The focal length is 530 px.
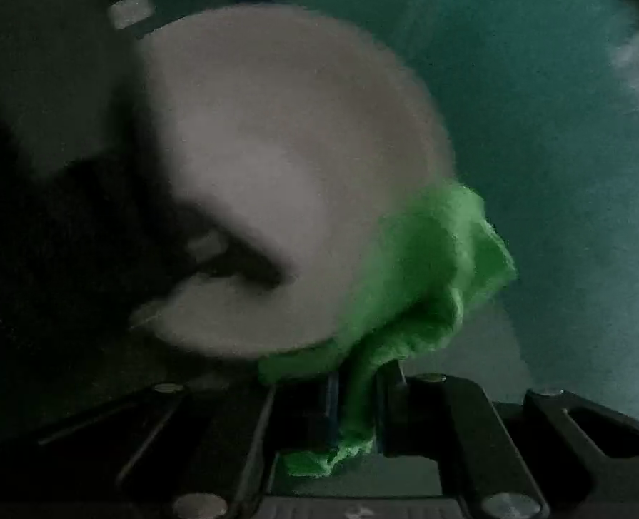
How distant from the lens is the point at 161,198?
0.12 meters

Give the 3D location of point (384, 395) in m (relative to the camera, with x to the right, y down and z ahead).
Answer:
(0.013, 0.029, 0.108)

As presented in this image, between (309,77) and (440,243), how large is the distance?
75 millimetres

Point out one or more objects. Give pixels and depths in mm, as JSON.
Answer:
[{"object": "bowl", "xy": [275, 172], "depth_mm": 183}]

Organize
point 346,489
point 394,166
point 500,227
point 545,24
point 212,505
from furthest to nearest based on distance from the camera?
1. point 545,24
2. point 500,227
3. point 346,489
4. point 394,166
5. point 212,505

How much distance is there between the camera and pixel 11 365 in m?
0.17

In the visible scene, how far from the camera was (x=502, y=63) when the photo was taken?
246 millimetres

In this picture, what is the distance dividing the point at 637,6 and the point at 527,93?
0.15 meters

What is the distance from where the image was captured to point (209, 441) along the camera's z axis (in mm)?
75

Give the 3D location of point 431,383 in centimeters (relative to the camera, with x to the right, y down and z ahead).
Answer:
(2.3, 2.5, 10.5)

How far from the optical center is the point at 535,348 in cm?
20.6

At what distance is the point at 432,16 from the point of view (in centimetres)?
24.8

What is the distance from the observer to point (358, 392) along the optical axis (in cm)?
11.6

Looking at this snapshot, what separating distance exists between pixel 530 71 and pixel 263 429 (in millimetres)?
239

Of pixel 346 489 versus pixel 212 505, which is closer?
pixel 212 505

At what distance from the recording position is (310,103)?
170 millimetres

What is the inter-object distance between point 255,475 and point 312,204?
0.12m
